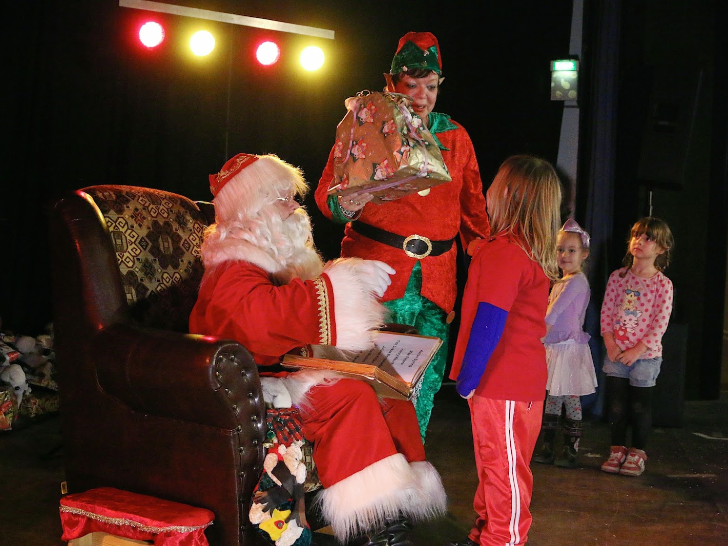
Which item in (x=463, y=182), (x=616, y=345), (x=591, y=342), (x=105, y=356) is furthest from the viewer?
(x=591, y=342)

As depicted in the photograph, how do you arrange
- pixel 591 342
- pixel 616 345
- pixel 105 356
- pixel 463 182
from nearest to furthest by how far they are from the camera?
1. pixel 105 356
2. pixel 463 182
3. pixel 616 345
4. pixel 591 342

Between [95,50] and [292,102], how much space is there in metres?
1.24

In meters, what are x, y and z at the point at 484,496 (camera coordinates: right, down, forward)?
(0.37, 0.68, 2.16)

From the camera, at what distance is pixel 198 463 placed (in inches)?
75.3

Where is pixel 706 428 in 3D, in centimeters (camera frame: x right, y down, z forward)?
(206, 93, 422)

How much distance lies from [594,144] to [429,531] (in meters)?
3.04

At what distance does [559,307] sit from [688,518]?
1.14m

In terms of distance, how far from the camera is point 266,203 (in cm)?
220

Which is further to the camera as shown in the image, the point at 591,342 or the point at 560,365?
the point at 591,342

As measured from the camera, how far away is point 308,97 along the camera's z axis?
470 centimetres

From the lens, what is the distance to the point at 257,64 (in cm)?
463

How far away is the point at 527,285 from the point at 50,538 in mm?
1774

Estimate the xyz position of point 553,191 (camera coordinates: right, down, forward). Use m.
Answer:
(0.59, -0.25, 2.19)

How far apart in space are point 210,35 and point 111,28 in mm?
596

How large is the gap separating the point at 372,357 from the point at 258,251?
462 mm

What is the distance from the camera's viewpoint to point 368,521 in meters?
1.96

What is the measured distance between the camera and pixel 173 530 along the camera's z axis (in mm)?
1807

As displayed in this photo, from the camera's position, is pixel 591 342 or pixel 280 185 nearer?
pixel 280 185

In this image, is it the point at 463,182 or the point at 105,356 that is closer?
the point at 105,356

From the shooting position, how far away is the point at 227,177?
2.23 m

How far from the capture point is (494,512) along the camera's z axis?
6.95 feet

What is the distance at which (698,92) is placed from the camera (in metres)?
4.36
